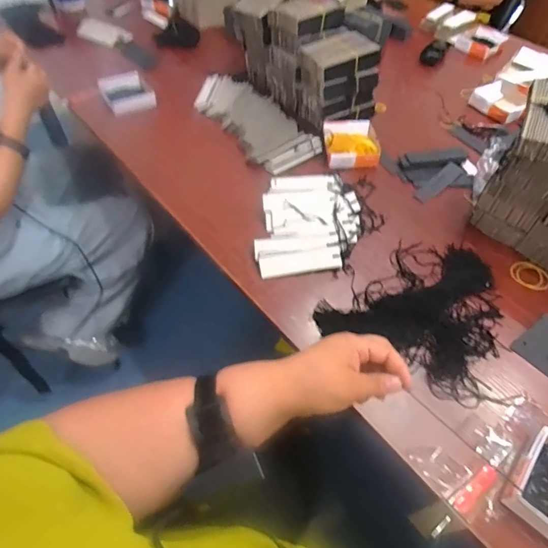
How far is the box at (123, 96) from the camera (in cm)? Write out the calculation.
Opposite edges: (104, 101), (153, 89)
Actual span: about 11.3 cm
Span in pixels = sqrt((153 - 104)^2 + (101 - 89)^2) = 50 px
Focal length: about 400 px
Distance from the camera = focal length * actual span / span in pixels = 400 * 11.3 / 50 = 90.4 cm
